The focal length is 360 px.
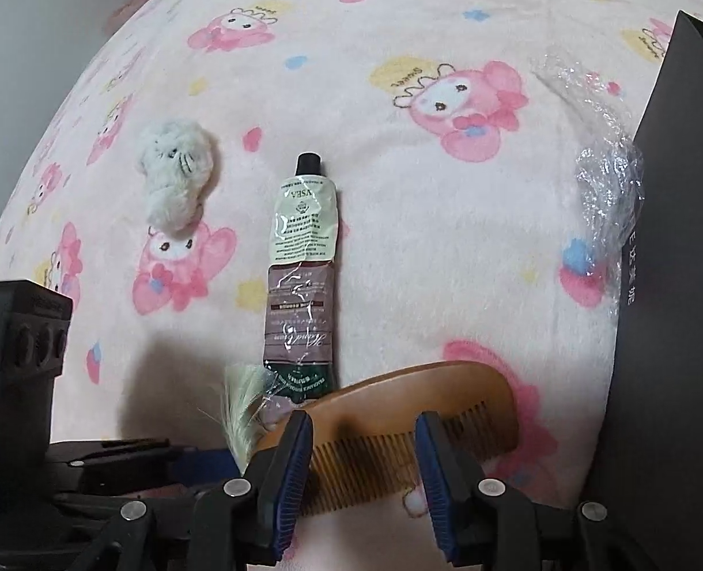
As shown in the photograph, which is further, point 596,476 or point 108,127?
point 108,127

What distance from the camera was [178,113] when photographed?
0.776 feet

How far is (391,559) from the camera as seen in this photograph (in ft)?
0.384

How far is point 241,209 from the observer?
0.200 meters

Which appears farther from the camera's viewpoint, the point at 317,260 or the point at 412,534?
the point at 317,260

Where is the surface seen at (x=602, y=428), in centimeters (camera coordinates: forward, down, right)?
(11.2, 5.6, 10.5)

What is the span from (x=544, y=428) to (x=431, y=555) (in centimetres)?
7.1

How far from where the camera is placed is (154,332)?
0.646 ft

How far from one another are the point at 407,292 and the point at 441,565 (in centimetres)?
12.2

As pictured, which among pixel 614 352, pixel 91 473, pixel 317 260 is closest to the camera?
pixel 91 473

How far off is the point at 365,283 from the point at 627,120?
18.0 cm

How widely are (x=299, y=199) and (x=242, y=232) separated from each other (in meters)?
0.039

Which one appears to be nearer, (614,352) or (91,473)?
(91,473)

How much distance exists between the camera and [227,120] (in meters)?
0.222

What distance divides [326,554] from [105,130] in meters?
0.413

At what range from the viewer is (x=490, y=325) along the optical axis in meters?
0.141

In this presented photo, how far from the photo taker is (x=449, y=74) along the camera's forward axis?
0.613 feet

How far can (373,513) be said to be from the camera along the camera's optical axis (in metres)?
0.127

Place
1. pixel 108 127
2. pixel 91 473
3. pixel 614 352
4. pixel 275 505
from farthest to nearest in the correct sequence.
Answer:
pixel 108 127, pixel 614 352, pixel 91 473, pixel 275 505

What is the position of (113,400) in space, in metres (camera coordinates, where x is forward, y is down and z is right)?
(0.196, 0.073, -0.166)

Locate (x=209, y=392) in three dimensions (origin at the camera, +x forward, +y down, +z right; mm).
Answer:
(173, 55, -76)

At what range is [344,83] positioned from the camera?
207 millimetres
